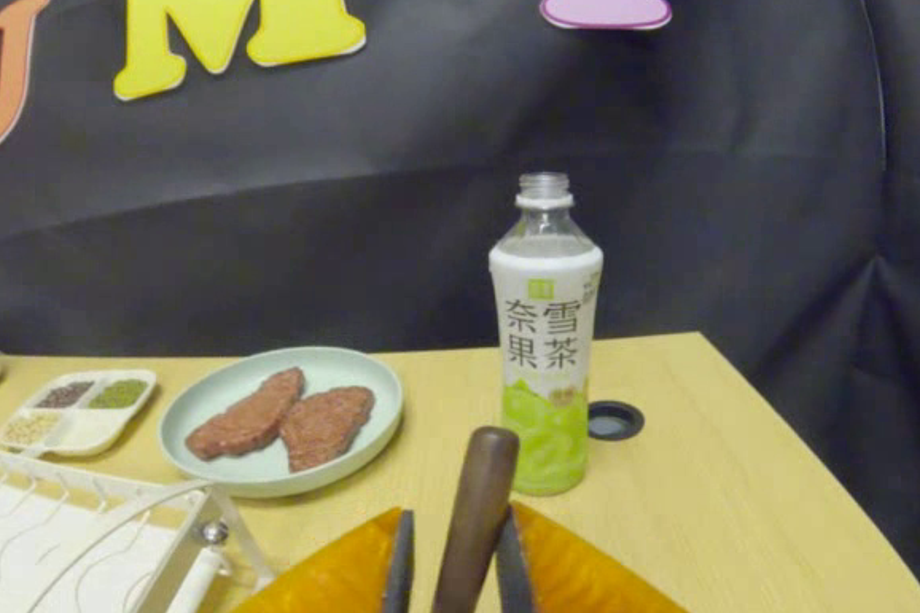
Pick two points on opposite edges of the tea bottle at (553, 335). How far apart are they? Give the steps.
Real span ~ 4.9 cm
Edges: (498, 335), (592, 335)
Span in pixels = 592 - 498 = 94 px
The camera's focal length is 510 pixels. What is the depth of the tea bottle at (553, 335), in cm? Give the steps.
Depth = focal length * real span / span in pixels = 510 * 4.9 / 94 = 26.6 cm
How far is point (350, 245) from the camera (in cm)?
59.9
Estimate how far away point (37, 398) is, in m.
0.43
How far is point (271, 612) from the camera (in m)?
0.08
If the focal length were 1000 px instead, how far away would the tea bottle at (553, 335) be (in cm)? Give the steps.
Depth = focal length * real span / span in pixels = 1000 * 4.9 / 94 = 52.1 cm
